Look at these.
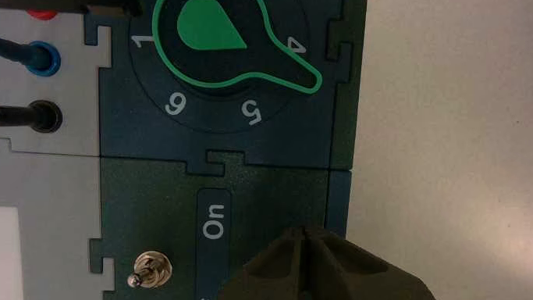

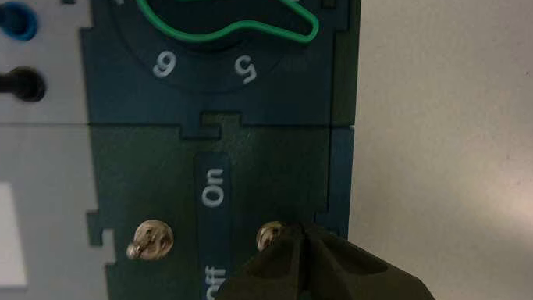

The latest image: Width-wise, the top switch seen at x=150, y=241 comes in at 1.7 cm.
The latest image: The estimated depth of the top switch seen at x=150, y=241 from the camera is 14.5 cm.
